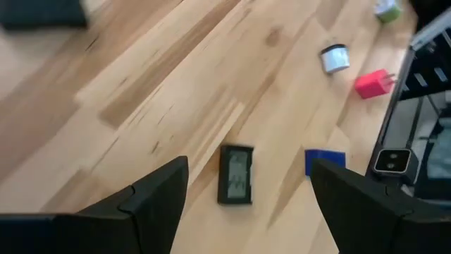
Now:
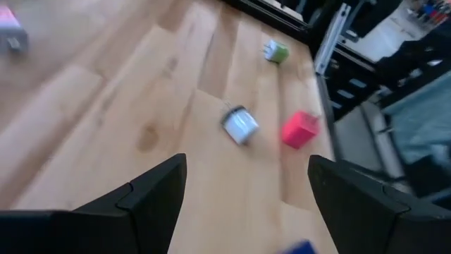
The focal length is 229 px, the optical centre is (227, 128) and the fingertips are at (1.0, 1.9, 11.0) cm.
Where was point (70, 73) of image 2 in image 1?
out of view
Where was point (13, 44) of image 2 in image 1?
out of view
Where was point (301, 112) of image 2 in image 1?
[384, 71]
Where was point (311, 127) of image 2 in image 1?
[385, 86]
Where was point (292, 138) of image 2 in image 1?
[363, 89]
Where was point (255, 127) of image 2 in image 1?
[346, 65]
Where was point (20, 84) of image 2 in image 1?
out of view
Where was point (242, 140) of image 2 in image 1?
[329, 71]
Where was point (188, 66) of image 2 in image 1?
out of view
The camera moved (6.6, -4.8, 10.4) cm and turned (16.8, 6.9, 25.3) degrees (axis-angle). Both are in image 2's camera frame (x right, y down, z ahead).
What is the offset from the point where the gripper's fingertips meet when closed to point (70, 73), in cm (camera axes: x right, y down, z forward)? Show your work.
Match in image 1: out of view, so can't triangulate
Estimated depth ≈ 24.1 cm
Right of the camera ≈ -16.7 cm
Down from the camera ≈ -5.9 cm
From the fingertips = (right, down, depth) - fingertips = (-16.7, -5.9, 24.1) - (1.0, 1.9, 11.0) = (-17.7, -7.8, 13.1) cm
If I closed now, would that point be between the fingertips? no
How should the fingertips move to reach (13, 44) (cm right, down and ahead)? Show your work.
Match in image 1: out of view, so can't triangulate
Estimated depth ≈ 22.1 cm
Right of the camera ≈ -20.8 cm
Down from the camera ≈ -8.3 cm
From the fingertips = (right, down, depth) - fingertips = (-20.8, -8.3, 22.1) - (1.0, 1.9, 11.0) = (-21.8, -10.2, 11.1) cm
If I closed now, would that point be between the fingertips? no
